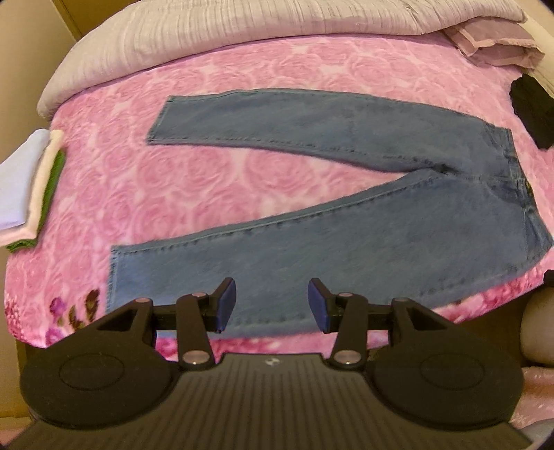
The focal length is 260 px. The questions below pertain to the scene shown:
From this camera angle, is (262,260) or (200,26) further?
(200,26)

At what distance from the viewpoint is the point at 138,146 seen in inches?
20.88

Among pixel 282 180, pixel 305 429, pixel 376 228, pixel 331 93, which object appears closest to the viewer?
pixel 305 429

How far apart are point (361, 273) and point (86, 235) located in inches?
21.17

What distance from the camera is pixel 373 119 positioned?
489 mm

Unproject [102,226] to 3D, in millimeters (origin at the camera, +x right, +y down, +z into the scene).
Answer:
(-350, 6, 448)

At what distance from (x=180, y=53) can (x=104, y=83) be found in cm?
31.7

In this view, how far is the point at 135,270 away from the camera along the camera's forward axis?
401 mm

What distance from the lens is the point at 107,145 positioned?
546mm

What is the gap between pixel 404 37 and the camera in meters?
0.62

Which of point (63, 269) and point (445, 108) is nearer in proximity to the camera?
point (63, 269)

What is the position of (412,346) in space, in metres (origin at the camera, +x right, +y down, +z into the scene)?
(0.040, 0.036, 0.060)

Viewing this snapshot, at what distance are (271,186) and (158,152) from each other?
276mm

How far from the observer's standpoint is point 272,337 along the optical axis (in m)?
0.35

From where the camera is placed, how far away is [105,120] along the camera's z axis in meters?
0.59

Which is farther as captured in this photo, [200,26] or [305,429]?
[200,26]

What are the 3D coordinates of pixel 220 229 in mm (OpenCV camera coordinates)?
(-86, 11, 423)

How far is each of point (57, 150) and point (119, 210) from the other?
32.6cm

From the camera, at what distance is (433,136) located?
1.503 ft

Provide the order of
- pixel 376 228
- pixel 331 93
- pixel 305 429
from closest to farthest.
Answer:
1. pixel 305 429
2. pixel 376 228
3. pixel 331 93

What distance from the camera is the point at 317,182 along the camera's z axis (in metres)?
0.45

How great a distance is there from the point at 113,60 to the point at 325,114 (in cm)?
71.0

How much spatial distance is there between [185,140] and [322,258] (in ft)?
1.24
